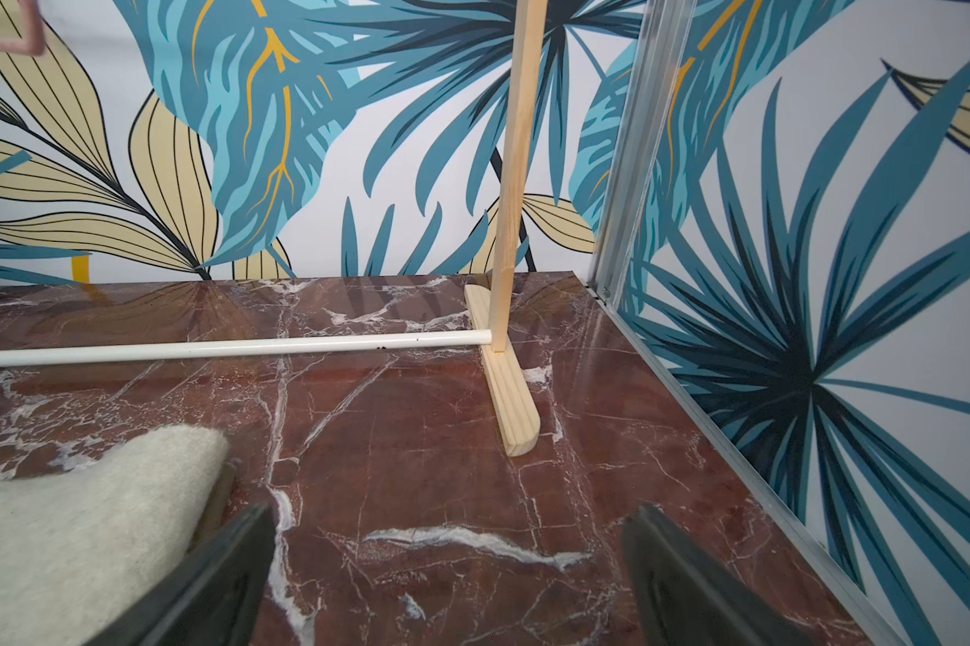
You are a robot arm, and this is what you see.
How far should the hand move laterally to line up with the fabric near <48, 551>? left by 19.1 cm
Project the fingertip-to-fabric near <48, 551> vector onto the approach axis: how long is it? about 4.6 cm
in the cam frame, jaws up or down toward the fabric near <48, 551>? down
